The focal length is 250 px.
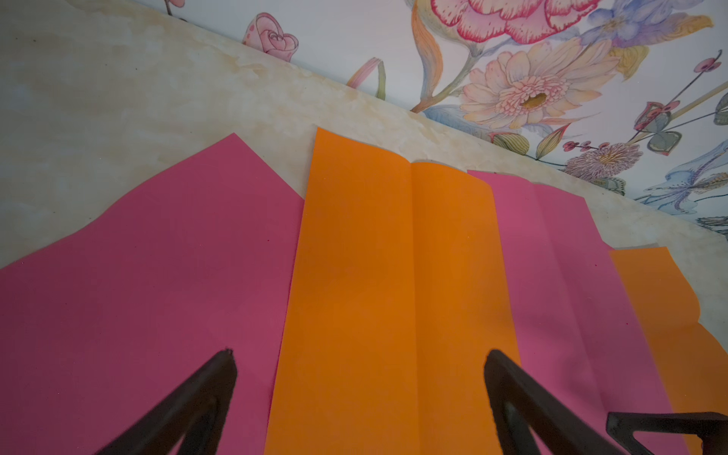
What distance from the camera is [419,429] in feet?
0.59

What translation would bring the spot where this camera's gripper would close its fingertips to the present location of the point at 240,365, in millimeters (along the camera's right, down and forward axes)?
(-74, 32, 61)

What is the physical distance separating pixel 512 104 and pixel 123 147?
360 mm

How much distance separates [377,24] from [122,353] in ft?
0.94

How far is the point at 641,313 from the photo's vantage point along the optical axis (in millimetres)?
314

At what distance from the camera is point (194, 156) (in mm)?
190

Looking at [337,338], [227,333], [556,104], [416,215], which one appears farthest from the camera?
[556,104]

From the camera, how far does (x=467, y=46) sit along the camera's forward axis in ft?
0.77

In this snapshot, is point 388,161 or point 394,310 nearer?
point 394,310

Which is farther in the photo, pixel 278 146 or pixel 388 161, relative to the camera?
pixel 388 161

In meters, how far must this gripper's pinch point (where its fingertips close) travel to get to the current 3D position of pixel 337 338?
0.09

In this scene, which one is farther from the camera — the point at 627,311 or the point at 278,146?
the point at 627,311

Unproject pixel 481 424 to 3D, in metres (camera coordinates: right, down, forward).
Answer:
(0.093, 0.145, 0.195)

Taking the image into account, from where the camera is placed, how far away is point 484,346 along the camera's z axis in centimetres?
22.0

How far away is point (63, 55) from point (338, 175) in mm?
211

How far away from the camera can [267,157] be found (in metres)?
0.21

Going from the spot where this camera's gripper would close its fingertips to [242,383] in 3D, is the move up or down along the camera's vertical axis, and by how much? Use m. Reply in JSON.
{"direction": "down", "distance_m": 0.041}

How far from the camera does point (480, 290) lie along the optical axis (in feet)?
0.78

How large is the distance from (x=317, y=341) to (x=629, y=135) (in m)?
0.43

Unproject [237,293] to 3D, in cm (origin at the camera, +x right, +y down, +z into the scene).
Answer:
(-8.2, 4.4, 16.9)

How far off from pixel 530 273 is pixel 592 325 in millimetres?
89

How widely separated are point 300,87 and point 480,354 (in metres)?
0.28

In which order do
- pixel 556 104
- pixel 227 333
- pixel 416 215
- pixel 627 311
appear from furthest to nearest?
pixel 627 311, pixel 556 104, pixel 416 215, pixel 227 333

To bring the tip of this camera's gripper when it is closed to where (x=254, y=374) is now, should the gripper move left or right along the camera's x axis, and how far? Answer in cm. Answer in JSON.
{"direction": "left", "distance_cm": 6.5}

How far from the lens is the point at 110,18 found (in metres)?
0.20

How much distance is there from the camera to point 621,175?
383 mm

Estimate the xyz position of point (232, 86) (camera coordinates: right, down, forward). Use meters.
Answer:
(-0.112, -0.111, 0.222)
